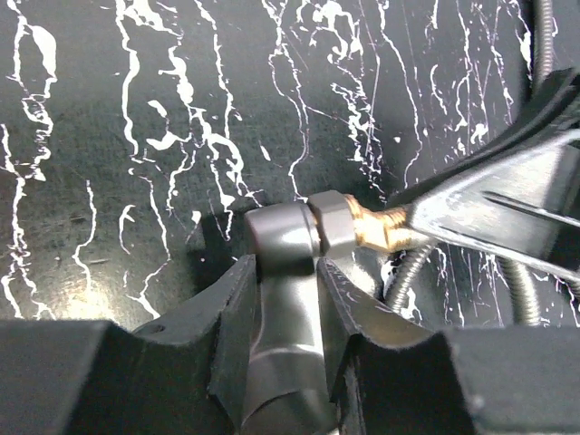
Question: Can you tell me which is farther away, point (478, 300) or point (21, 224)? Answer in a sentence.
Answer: Of point (478, 300) and point (21, 224), the one sitting further away is point (478, 300).

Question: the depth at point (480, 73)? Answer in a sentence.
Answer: The distance between the camera and point (480, 73) comes out to 293 mm.

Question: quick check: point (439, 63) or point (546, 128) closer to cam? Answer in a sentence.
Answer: In the comparison between point (439, 63) and point (546, 128), the closer to the camera is point (546, 128).

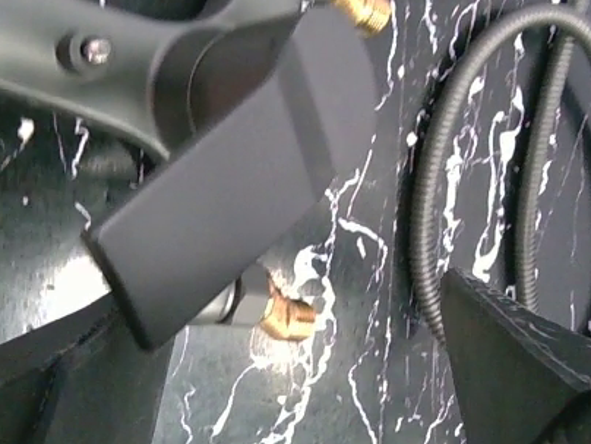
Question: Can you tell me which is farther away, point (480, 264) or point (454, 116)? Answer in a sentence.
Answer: Of point (480, 264) and point (454, 116), the one sitting further away is point (480, 264).

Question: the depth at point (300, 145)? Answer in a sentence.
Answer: The distance between the camera and point (300, 145) comes out to 141 mm.

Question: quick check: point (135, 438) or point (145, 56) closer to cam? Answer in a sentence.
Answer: In the comparison between point (135, 438) and point (145, 56), the closer to the camera is point (135, 438).

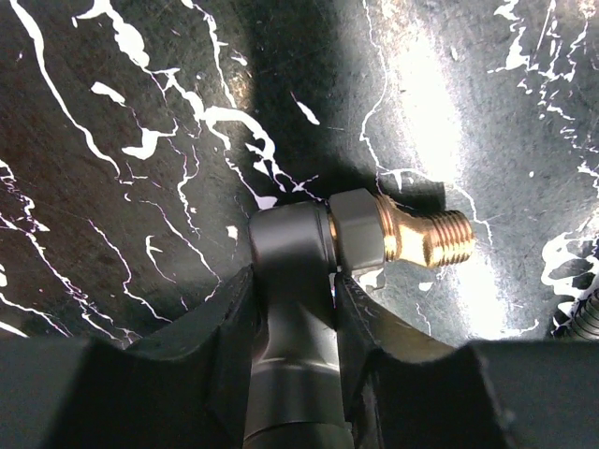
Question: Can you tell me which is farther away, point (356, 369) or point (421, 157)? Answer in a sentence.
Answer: Of point (356, 369) and point (421, 157), the one sitting further away is point (421, 157).

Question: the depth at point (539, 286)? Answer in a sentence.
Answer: The distance between the camera and point (539, 286) comes out to 165 mm.

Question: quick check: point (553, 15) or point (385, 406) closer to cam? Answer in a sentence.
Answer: In the comparison between point (553, 15) and point (385, 406), the closer to the camera is point (385, 406).

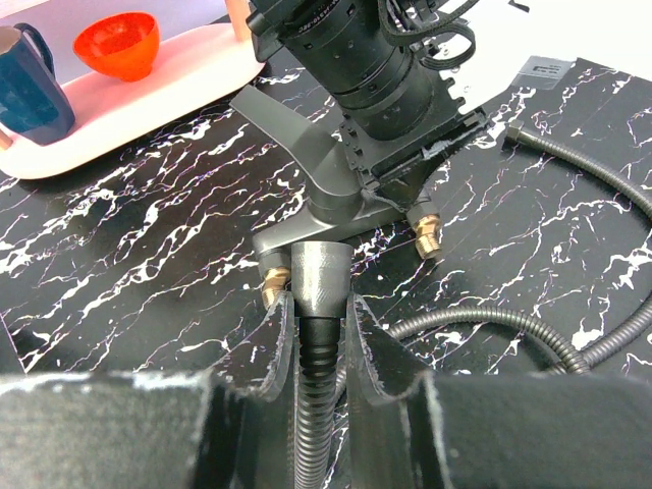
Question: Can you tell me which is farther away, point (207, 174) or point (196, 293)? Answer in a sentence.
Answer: Of point (207, 174) and point (196, 293), the one sitting further away is point (207, 174).

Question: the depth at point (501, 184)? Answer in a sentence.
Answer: The distance between the camera and point (501, 184) comes out to 408 mm.

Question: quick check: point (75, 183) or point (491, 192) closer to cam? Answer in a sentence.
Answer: In the comparison between point (75, 183) and point (491, 192), the closer to the camera is point (491, 192).

